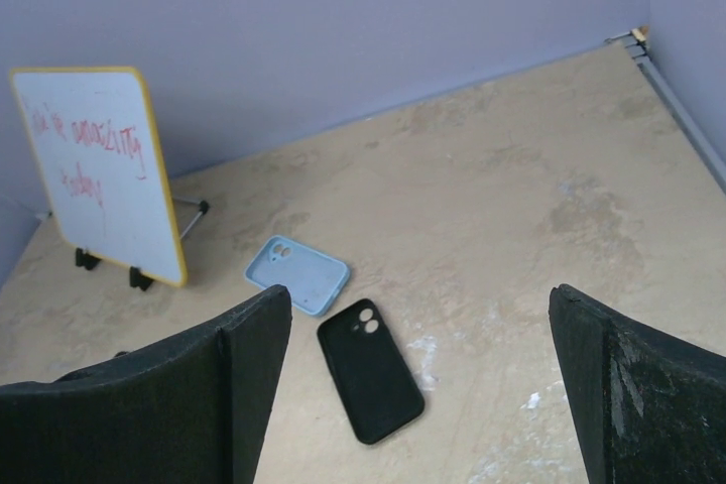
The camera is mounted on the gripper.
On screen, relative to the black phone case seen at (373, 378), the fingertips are higher.
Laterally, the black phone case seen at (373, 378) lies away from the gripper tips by 5.2 cm to the left.
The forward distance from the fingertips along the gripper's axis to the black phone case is 10.0 cm.
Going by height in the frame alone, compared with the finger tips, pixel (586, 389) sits lower.
